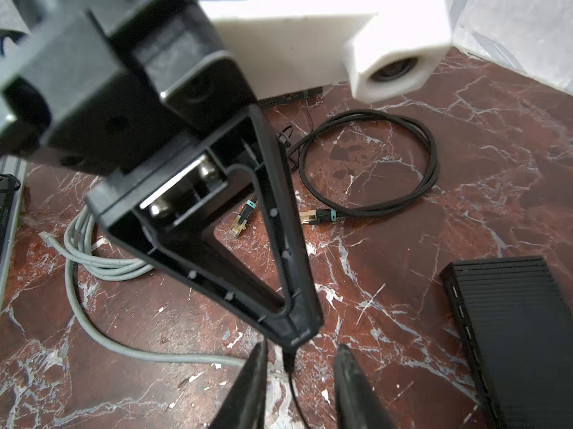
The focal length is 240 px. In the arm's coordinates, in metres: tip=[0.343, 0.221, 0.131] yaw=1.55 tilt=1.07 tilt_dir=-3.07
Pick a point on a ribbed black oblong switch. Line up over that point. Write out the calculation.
Ribbed black oblong switch: at (520, 334)
Going straight down, the gripper lands at: (294, 354)
Error right in the image ~ 0.142 m
Error up in the image ~ 0.017 m
Image right, in the arm's axes = (cos(yaw), sin(yaw)) = (cos(1.55), sin(1.55)) = (0.021, 1.000)
Image up, in the arm's axes = (-sin(yaw), cos(yaw)) = (-1.000, 0.021)
Move = error right * image right + error up * image up = 0.142 * (0.021, 1.000) + 0.017 * (-1.000, 0.021) = (-0.014, 0.142) m
Target = tip + move = (0.343, 0.221) + (-0.014, 0.142) = (0.329, 0.363) m
Length of the move = sqrt((-0.014)**2 + 0.142**2) = 0.143 m
Already lined up (within 0.02 m)? 0.143 >= 0.02, so no
